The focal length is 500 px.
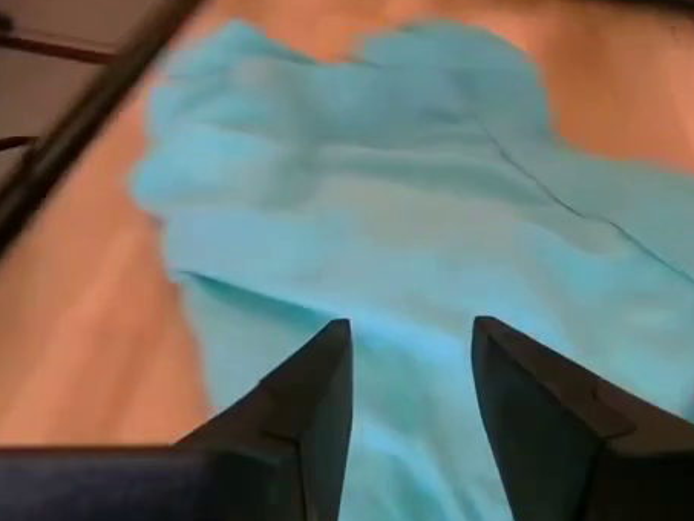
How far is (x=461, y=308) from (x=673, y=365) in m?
0.081

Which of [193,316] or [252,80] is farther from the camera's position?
[252,80]

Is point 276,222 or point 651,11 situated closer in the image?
point 276,222

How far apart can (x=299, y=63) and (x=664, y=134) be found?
25.3 centimetres

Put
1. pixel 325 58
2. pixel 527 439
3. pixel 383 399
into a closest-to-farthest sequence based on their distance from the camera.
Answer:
1. pixel 527 439
2. pixel 383 399
3. pixel 325 58

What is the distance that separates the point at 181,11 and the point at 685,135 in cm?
38.6

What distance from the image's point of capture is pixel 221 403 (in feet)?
0.675

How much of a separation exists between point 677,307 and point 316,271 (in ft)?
0.509

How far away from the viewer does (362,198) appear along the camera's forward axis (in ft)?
0.816

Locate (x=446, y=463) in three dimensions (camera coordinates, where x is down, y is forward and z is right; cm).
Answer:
(7.2, 17.4, 3.5)

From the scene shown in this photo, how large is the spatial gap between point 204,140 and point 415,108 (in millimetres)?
126

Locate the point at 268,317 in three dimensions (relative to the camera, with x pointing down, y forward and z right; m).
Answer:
(0.025, 0.221, -0.034)

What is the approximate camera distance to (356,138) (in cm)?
28.4

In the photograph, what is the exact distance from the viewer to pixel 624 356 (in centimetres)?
18.8

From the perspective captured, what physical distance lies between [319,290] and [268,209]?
2.13 inches

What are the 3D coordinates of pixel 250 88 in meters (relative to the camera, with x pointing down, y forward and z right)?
(-0.102, 0.297, -0.057)

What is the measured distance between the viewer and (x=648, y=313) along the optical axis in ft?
0.660

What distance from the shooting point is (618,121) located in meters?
0.339

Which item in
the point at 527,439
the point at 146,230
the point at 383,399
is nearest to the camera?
the point at 527,439

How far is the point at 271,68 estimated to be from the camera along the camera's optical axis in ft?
1.022

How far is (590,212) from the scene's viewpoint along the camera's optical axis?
0.830 feet

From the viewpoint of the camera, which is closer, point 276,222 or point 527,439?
point 527,439

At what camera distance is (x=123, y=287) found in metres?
0.241
